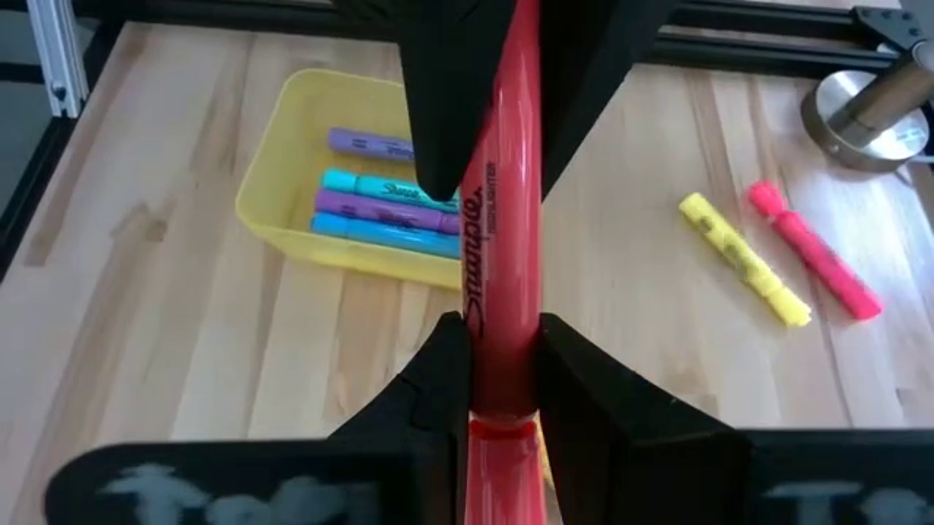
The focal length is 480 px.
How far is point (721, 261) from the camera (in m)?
0.362
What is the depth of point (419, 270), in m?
0.312
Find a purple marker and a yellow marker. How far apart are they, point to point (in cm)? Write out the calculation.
Purple marker: at (355, 206), depth ≈ 34.0 cm
Yellow marker: at (756, 274), depth ≈ 34.8 cm
Offset in the image plane ≈ 29.8 cm
Depth offset = 34.8 - 34.0 = 0.8 cm
Total distance = sqrt(offset in the image plane^2 + depth offset^2) = sqrt(29.8^2 + 0.8^2) = 29.8 cm
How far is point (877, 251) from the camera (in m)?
0.374
